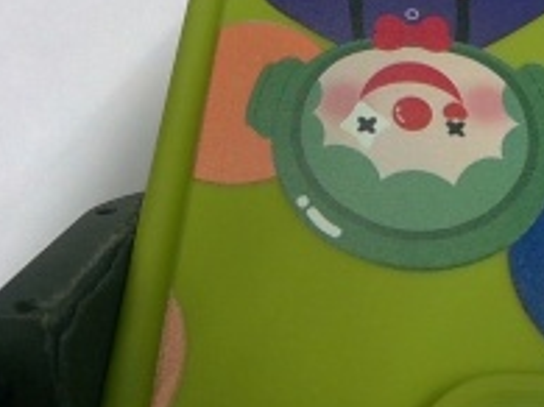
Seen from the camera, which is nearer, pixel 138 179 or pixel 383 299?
pixel 383 299

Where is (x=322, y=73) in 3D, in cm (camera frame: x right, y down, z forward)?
(0.7, -1.8, 8.3)

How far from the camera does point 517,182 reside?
0.240ft

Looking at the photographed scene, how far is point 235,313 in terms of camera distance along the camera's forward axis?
2.87 inches

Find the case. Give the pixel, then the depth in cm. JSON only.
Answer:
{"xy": [414, 199], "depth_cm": 7.4}

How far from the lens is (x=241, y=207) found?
0.255 ft

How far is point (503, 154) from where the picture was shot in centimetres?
7.5

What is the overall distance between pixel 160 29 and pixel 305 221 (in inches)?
5.63

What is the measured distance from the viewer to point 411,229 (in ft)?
0.24

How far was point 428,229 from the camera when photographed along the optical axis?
0.237 ft

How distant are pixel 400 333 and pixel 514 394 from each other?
1.4cm

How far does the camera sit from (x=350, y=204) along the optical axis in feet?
0.25

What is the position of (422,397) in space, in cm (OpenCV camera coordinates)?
(1.7, 2.1, 6.6)

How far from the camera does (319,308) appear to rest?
2.82 inches

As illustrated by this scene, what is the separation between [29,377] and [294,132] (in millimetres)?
41

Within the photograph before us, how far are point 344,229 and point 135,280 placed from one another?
0.084 ft

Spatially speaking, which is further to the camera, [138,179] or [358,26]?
[138,179]
